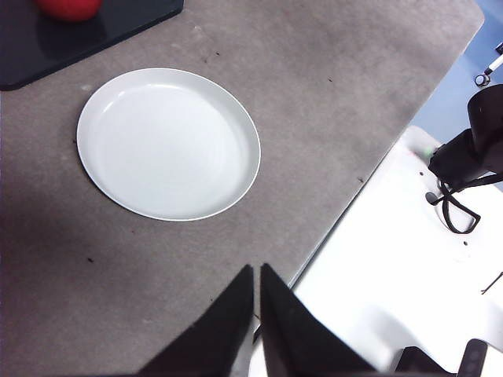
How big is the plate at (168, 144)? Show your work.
Real size ≈ 18.7 cm
Edges: (81, 115), (256, 173)
Size in the image = √((256 - 81)² + (173 - 115)²) = 184 px
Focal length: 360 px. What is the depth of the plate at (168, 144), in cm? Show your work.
Distance = focal length · real size / size in the image = 360 · 18.7 / 184 = 36.6 cm
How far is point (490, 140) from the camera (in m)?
0.422
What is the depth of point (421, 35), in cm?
65.7
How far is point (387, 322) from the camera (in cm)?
39.2
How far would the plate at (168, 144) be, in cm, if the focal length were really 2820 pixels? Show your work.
Distance = focal length · real size / size in the image = 2820 · 18.7 / 184 = 286.6 cm
